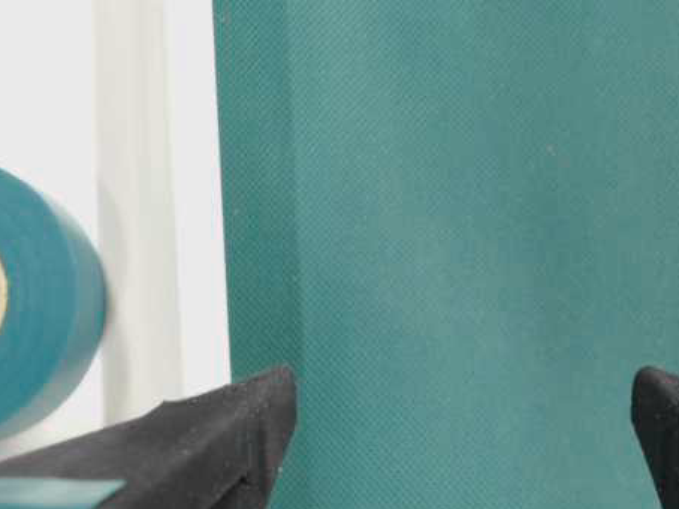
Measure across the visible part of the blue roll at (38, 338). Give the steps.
Actual size ≈ 5.4 cm
Endpoints: (38, 193), (38, 419)
Size in pixels = 419 - 193 = 226 px
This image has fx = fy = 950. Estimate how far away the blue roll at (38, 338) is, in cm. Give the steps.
Distance from the camera = focal length * actual size / size in pixels = 950 * 5.4 / 226 = 22.7 cm
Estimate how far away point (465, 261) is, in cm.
24.5
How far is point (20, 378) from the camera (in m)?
0.22
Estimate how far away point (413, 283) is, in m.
0.24
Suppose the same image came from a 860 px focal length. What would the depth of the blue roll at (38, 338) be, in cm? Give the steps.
Distance from the camera = focal length * actual size / size in pixels = 860 * 5.4 / 226 = 20.5 cm
